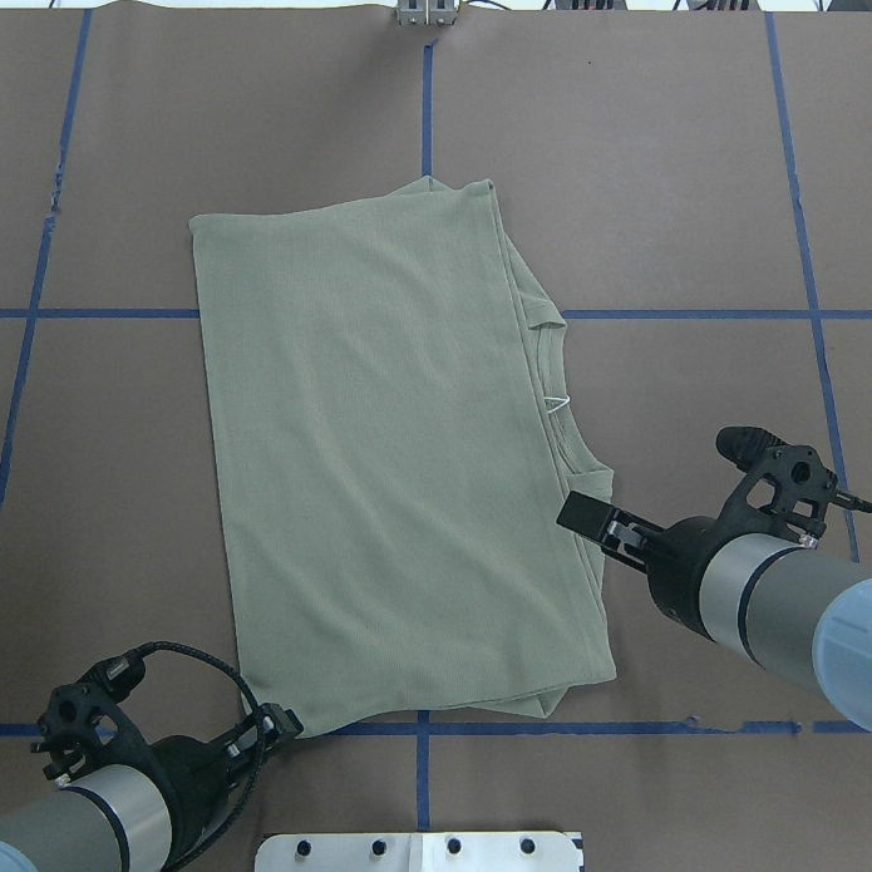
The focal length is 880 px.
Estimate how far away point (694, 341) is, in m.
0.89
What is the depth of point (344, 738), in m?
0.76
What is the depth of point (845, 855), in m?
0.73
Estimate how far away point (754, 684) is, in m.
0.77
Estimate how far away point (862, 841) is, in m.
0.73
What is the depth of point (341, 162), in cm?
96.7
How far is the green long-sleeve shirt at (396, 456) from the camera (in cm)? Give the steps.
Actual size ≈ 34.1 cm
Opposite edges: (218, 475), (575, 436)
Size in pixels = √((575 − 218)² + (475 − 436)²) = 359 px
Depth = focal length × actual size / size in pixels = 880 × 34.1 / 359 = 83.6 cm
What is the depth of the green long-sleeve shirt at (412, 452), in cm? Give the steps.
Actual size ≈ 52.8 cm
Opposite edges: (383, 191), (440, 713)
Size in pixels = √((440 − 383)² + (713 − 191)²) = 525 px
Depth = focal length × actual size / size in pixels = 880 × 52.8 / 525 = 88.5 cm
